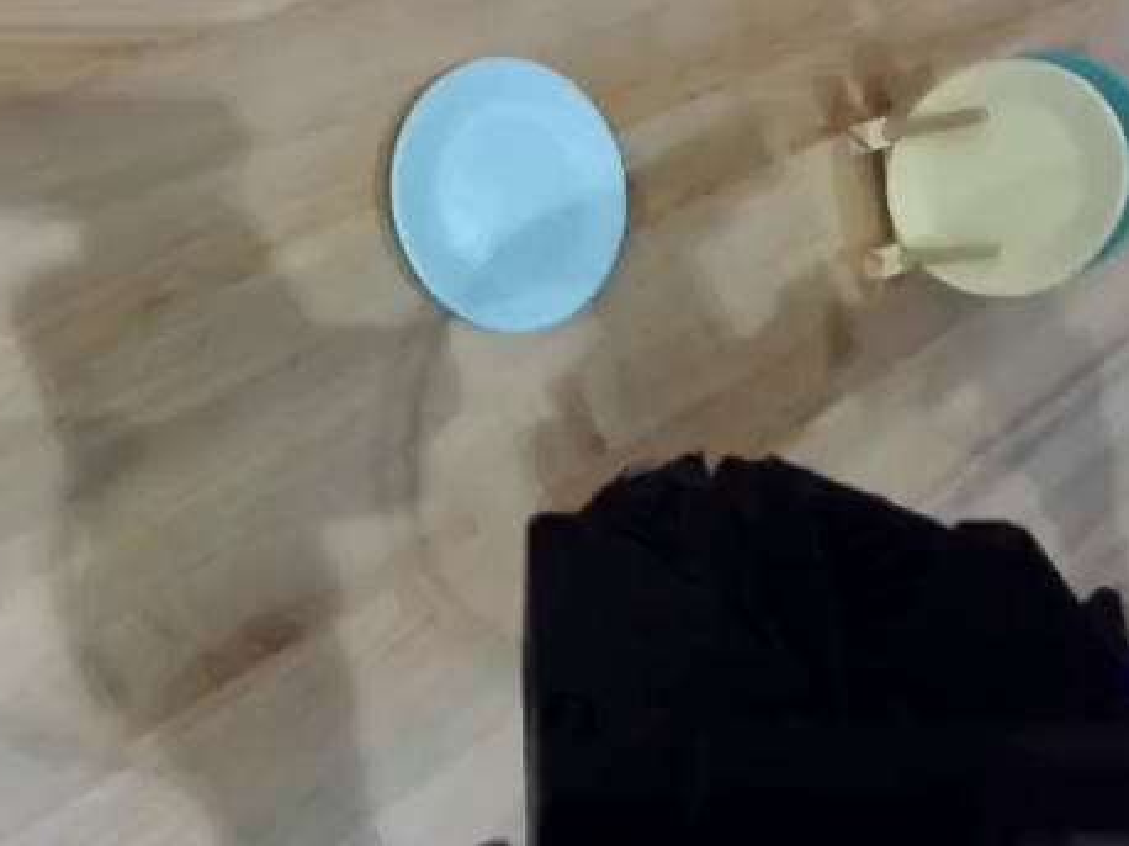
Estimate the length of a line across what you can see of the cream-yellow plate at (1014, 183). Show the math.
True size ≈ 11.3 cm
Edge pixels: (1009, 60), (1009, 294)
Size in pixels = 294 − 60 = 234 px
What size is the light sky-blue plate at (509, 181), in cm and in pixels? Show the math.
True size ≈ 11.5 cm
Edge pixels: (507, 60), (507, 331)
Size in pixels = 331 − 60 = 271 px
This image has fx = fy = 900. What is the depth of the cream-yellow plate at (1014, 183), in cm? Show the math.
Depth = focal length × true size ÷ size in pixels = 900 × 11.3 ÷ 234 = 43.5 cm
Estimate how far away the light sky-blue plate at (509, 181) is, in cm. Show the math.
Depth = focal length × true size ÷ size in pixels = 900 × 11.5 ÷ 271 = 38.2 cm
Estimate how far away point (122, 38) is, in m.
0.32
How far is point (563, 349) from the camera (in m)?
0.42
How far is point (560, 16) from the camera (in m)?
0.40
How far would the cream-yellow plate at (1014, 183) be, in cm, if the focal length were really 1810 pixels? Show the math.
Depth = focal length × true size ÷ size in pixels = 1810 × 11.3 ÷ 234 = 87.4 cm
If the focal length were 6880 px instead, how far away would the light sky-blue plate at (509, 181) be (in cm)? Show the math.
Depth = focal length × true size ÷ size in pixels = 6880 × 11.5 ÷ 271 = 292.0 cm
